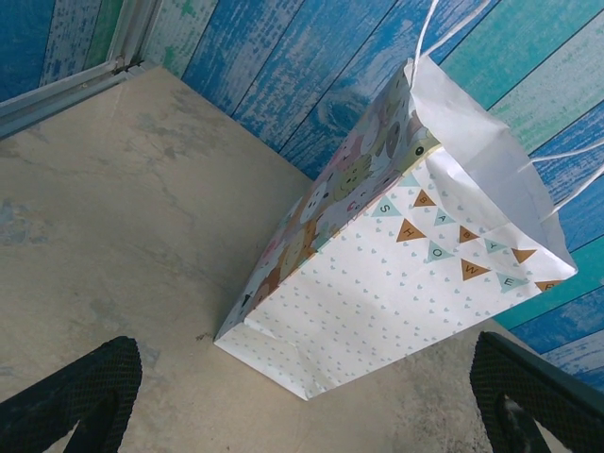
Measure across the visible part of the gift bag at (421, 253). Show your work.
True size ≈ 31.6 cm
Edge pixels: (308, 397), (512, 138)
Apparent size = √((512 − 308)² + (397 − 138)²) = 330 px
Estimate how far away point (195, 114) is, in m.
0.531
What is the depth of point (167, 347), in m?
0.320
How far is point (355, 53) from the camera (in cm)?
50.3
